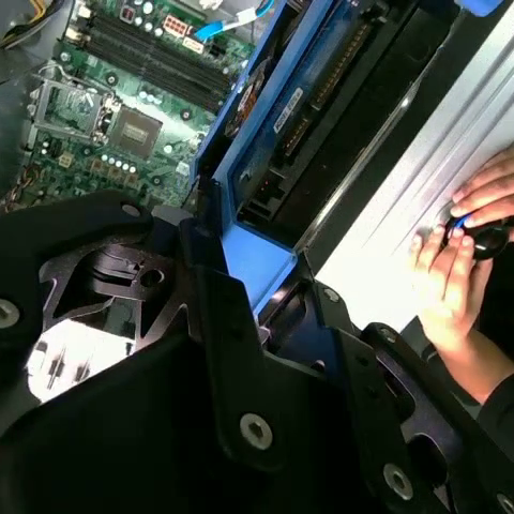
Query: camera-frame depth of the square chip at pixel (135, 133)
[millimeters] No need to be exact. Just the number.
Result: 412
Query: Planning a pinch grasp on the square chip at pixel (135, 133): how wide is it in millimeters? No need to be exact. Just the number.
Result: 41
